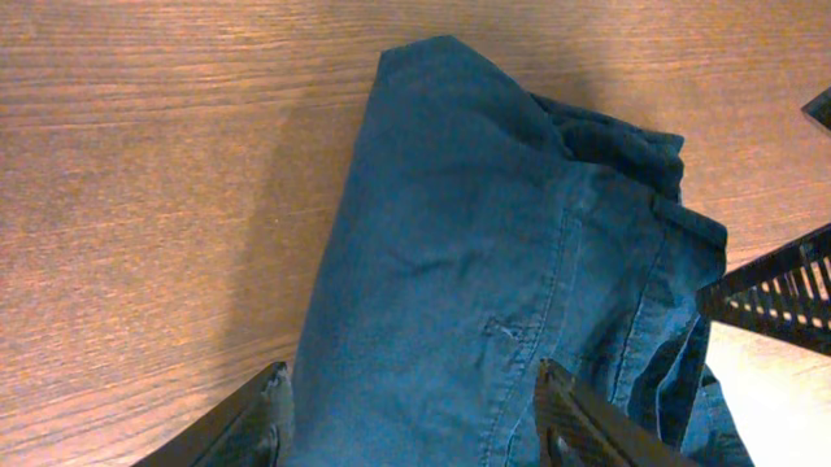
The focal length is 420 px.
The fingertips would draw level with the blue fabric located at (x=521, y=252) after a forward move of 15.3cm.
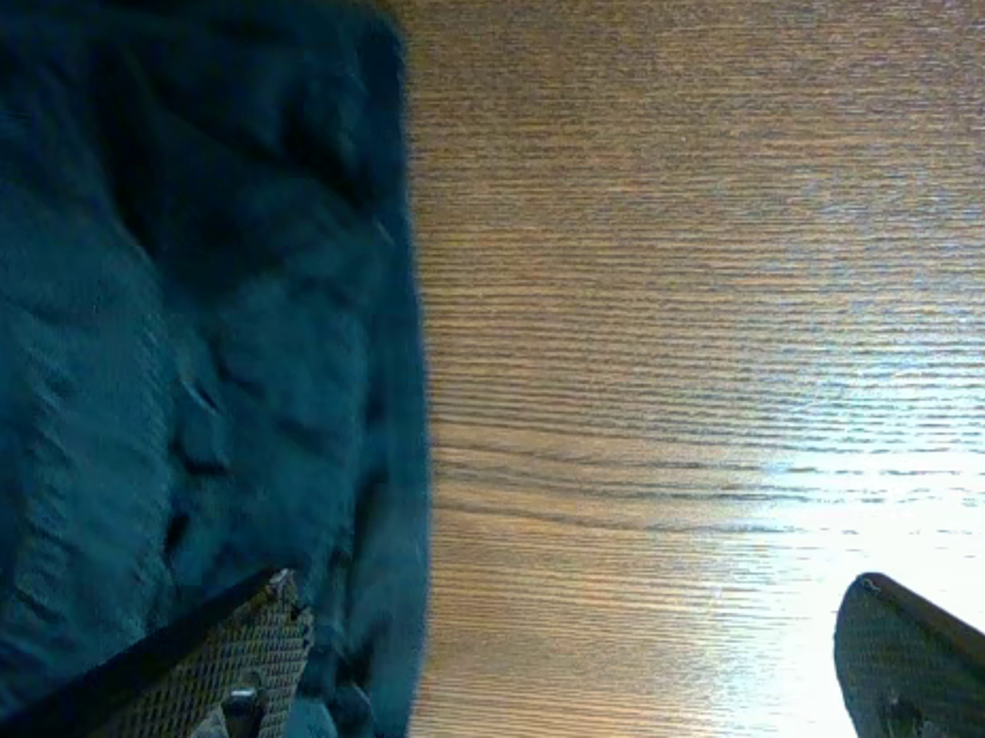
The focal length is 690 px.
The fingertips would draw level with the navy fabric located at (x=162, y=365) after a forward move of 9.8cm.
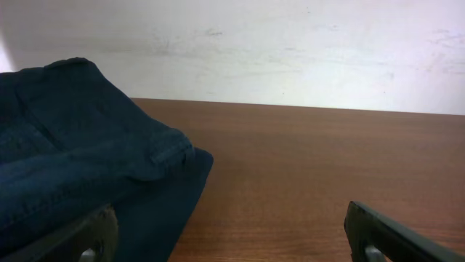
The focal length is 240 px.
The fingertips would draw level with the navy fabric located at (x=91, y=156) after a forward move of 8.8cm.
